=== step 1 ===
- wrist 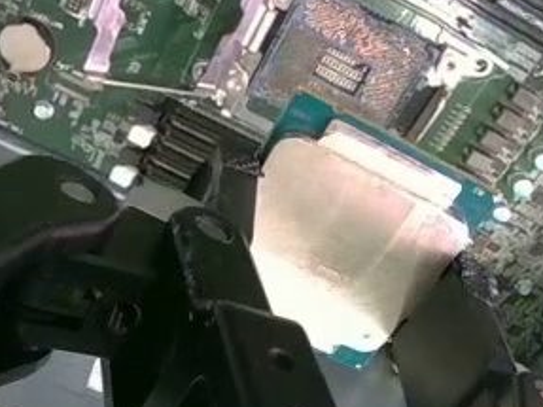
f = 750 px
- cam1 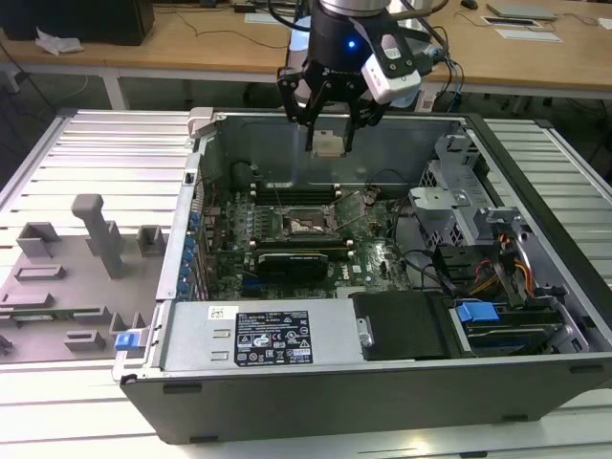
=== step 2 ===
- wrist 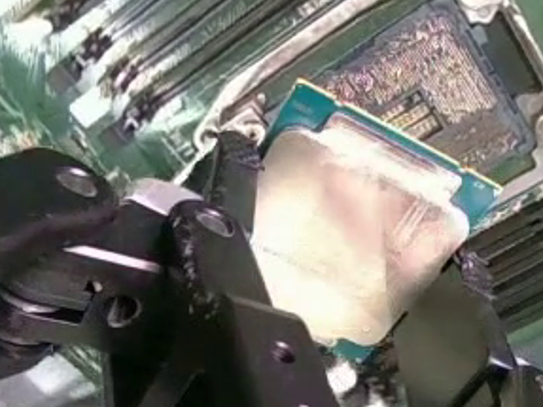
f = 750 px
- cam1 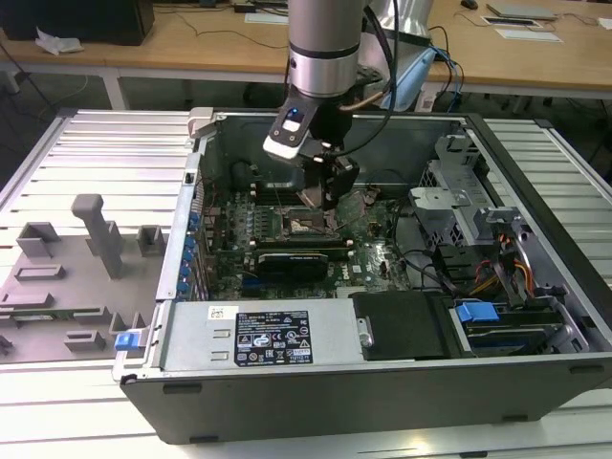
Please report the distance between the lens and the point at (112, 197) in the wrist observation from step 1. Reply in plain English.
The range from the camera to the point at (112, 197) in the wrist observation from step 1 is 4.2 inches.
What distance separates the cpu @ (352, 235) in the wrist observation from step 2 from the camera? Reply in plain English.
In camera coordinates, the cpu @ (352, 235) in the wrist observation from step 2 has a depth of 5.6 inches.
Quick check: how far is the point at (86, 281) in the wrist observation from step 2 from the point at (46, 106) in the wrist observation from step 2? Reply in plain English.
The straight-line distance between the point at (86, 281) in the wrist observation from step 2 and the point at (46, 106) in the wrist observation from step 2 is 5.1 inches.
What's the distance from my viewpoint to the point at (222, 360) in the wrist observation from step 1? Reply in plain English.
The camera sees the point at (222, 360) in the wrist observation from step 1 at a depth of 3.2 inches.
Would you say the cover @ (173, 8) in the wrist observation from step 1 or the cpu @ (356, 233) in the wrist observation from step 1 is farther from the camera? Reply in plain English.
Looking at the cover @ (173, 8) in the wrist observation from step 1 and the cpu @ (356, 233) in the wrist observation from step 1, the one further back is the cover.
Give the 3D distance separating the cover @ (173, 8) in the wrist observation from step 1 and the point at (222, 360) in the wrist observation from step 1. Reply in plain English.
As the crow flies, the cover @ (173, 8) in the wrist observation from step 1 to the point at (222, 360) in the wrist observation from step 1 is 9.1 inches.
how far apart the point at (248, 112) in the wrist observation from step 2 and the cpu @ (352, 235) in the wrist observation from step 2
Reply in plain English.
Between the point at (248, 112) in the wrist observation from step 2 and the cpu @ (352, 235) in the wrist observation from step 2, the distance is 3.1 inches.
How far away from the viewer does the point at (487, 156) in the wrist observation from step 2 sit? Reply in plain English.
The camera depth at the point at (487, 156) in the wrist observation from step 2 is 8.4 inches.
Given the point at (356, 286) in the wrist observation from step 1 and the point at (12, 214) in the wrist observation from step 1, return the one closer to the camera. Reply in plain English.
In the depth comparison of the point at (356, 286) in the wrist observation from step 1 and the point at (12, 214) in the wrist observation from step 1, the closer one is the point at (12, 214) in the wrist observation from step 1.
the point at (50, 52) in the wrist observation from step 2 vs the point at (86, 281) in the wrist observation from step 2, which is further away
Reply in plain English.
Seen from the camera, of the point at (50, 52) in the wrist observation from step 2 and the point at (86, 281) in the wrist observation from step 2 the further one is the point at (50, 52) in the wrist observation from step 2.
